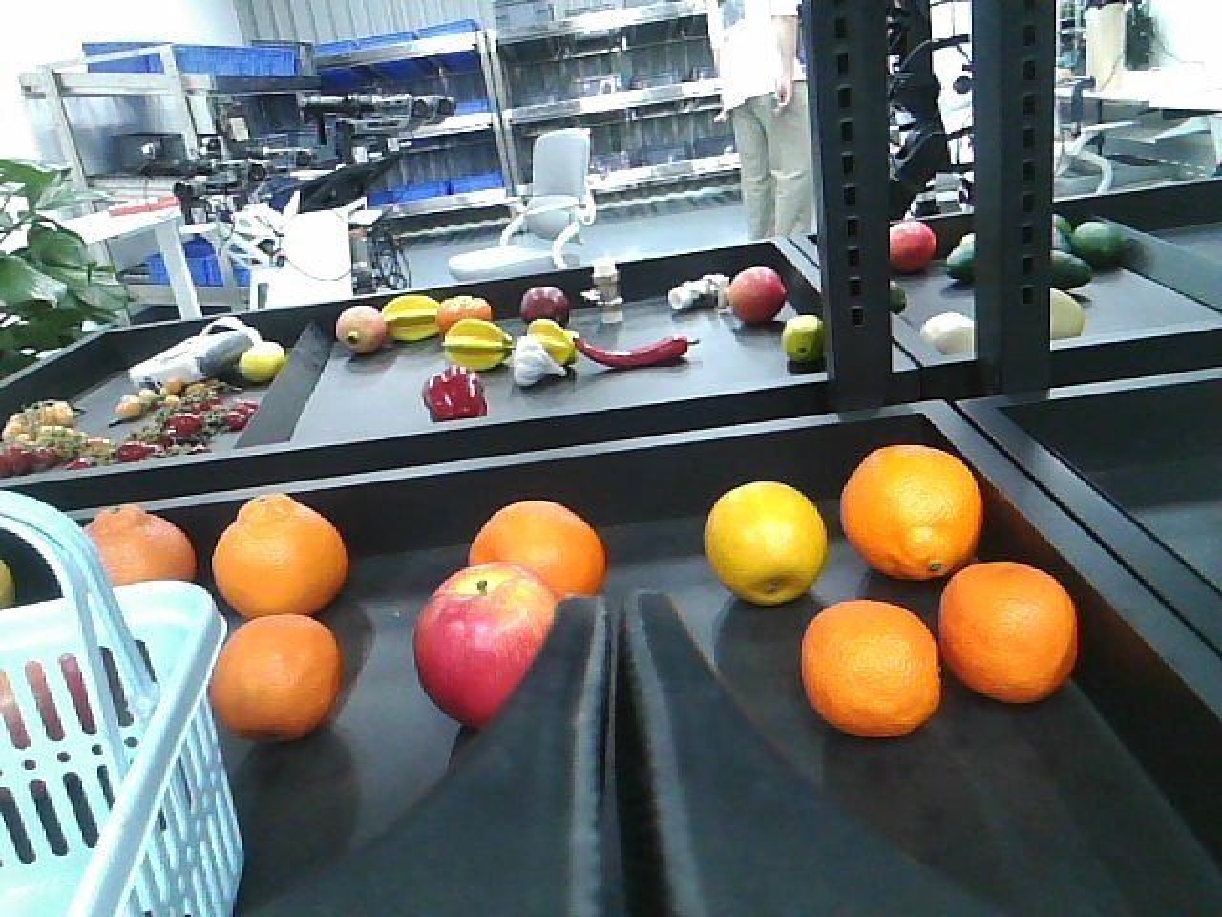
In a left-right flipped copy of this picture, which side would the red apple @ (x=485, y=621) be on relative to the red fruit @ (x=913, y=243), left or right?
right
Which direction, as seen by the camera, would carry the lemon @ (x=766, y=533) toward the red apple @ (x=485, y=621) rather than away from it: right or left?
left
